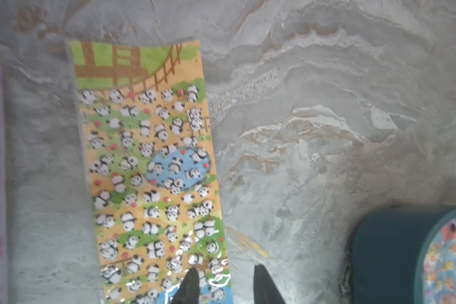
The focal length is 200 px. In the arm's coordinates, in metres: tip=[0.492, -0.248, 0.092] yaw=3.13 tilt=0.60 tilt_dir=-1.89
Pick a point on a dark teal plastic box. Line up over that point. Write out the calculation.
Dark teal plastic box: at (395, 234)
Going straight down, the gripper lands at: (209, 237)
Error right in the image ≈ 0.142 m
Error up in the image ≈ 0.004 m
Image right, in the arm's axes = (cos(yaw), sin(yaw)) = (cos(3.13), sin(3.13)) = (-1.000, 0.012)
Image up, in the arm's axes = (-sin(yaw), cos(yaw)) = (-0.012, -1.000)
Move = error right × image right + error up × image up = 0.142 × (-1.000, 0.012) + 0.004 × (-0.012, -1.000) = (-0.142, -0.002) m
New position = tip + move = (0.492, -0.248) + (-0.142, -0.002) = (0.350, -0.250) m
Distance to move = √((-0.142)² + (-0.002)²) = 0.142 m
Lined up before the move (within 0.02 m)? 0.142 ≥ 0.02, so no
